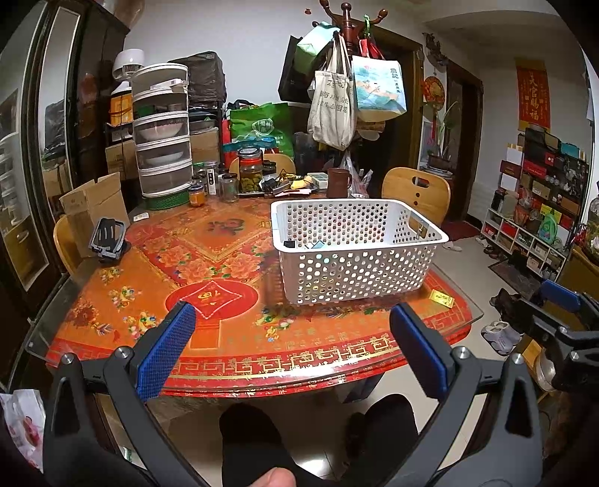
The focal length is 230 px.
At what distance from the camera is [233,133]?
1.349 m

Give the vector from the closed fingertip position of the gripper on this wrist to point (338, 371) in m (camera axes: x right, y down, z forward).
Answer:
(0.065, 0.157, 0.148)

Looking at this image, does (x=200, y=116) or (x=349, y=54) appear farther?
(x=200, y=116)

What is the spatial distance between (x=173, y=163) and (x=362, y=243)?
0.755 meters

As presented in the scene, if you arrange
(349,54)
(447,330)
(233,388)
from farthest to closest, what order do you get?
(349,54), (447,330), (233,388)

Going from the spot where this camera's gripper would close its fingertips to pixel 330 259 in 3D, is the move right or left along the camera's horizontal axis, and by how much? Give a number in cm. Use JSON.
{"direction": "right", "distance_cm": 5.5}

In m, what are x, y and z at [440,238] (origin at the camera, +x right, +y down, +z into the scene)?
(0.271, 0.006, 0.360)

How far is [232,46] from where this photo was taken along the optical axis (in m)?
1.237

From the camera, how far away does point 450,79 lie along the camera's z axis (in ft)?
6.010

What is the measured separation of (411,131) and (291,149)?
141.6 cm

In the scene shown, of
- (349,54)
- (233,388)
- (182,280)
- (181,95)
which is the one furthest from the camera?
(349,54)

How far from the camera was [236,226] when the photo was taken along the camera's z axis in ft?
2.237

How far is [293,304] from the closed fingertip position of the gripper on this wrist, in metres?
0.284

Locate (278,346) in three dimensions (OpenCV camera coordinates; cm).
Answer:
(-2.2, 16.8, 31.8)

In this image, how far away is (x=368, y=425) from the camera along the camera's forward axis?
0.407m

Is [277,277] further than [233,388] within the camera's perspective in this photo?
Yes

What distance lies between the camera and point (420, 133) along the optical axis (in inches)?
78.13

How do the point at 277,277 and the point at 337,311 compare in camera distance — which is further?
the point at 277,277

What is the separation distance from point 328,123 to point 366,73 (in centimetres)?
33.7

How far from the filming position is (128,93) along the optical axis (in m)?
0.967

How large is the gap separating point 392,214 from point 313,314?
319 mm

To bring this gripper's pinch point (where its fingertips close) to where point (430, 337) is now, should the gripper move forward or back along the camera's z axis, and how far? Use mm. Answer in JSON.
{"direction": "back", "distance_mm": 55}

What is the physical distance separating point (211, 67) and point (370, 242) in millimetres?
1297

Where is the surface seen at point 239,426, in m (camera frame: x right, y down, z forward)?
(-0.124, 0.448, 0.389)

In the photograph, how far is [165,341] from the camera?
0.078 m

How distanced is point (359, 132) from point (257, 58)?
1.017 m

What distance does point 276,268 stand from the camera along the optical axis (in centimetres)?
49.9
